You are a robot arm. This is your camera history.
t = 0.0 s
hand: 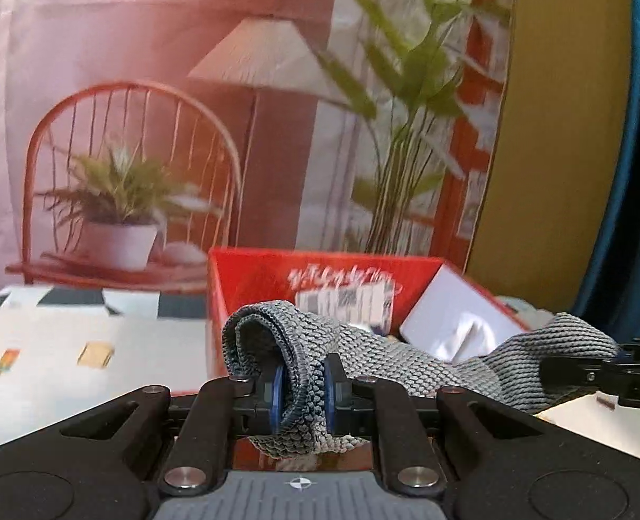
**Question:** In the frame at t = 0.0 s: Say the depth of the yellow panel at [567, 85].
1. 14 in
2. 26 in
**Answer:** 2.

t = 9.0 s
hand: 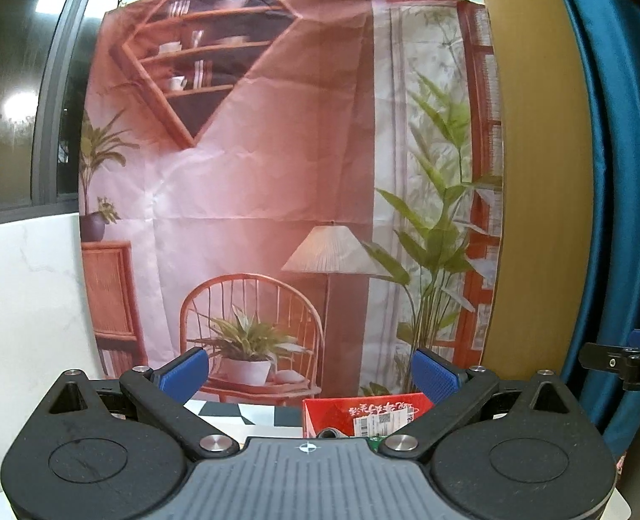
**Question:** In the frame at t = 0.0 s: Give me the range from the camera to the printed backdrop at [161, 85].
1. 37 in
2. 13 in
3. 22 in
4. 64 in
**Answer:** 3.

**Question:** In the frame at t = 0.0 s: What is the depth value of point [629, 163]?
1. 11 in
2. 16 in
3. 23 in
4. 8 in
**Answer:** 3.

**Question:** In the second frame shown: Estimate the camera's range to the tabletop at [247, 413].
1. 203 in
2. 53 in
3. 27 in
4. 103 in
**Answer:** 3.

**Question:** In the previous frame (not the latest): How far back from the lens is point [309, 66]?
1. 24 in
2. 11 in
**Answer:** 1.

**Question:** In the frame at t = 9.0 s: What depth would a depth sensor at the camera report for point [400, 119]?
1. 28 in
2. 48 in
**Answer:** 1.

